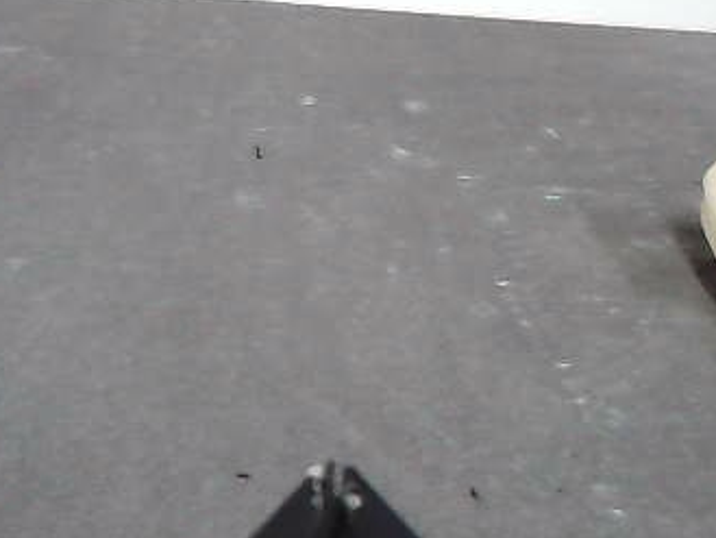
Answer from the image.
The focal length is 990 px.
Question: Which is at a greater distance from the camera, point column 431, row 308 or point column 133, row 443?
Answer: point column 431, row 308

Question: Tell me how far into the scene point column 658, row 371 sits, measured from the camera.
Answer: 380 mm

Question: What is the distance between the camera and point column 619, row 81?
Answer: 668 mm

Question: Depth to point column 257, row 55, please.
Answer: 648 mm

Question: Need depth of point column 31, row 306 from the camera.
Answer: 375 mm

Question: distance point column 619, row 81 and point column 431, row 308
Answer: 333 mm

Question: Depth estimate for point column 619, row 216, please.
Answer: 494 mm

